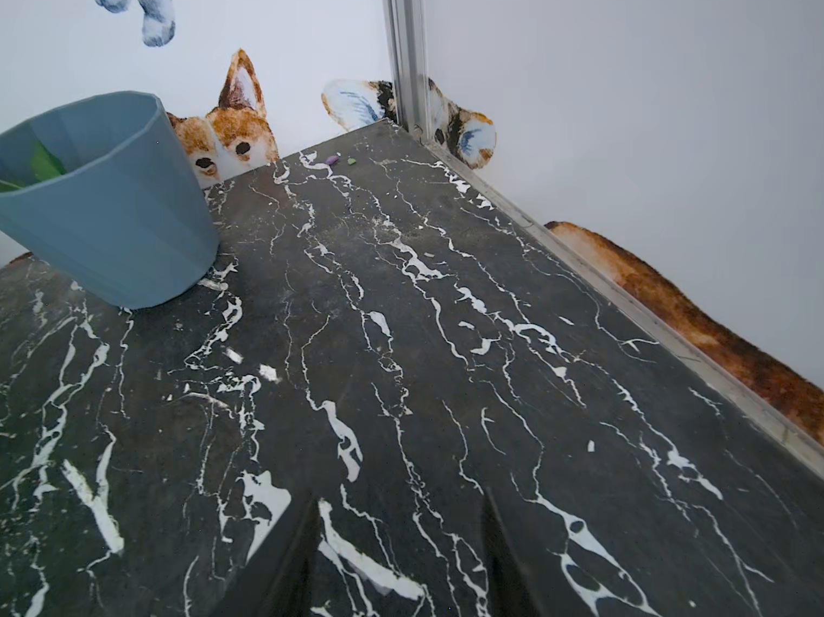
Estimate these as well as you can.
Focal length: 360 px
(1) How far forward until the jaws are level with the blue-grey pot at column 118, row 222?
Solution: Looks like 17.8 centimeters.
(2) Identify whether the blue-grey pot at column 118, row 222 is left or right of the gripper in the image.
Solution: It's left for the blue-grey pot at column 118, row 222.
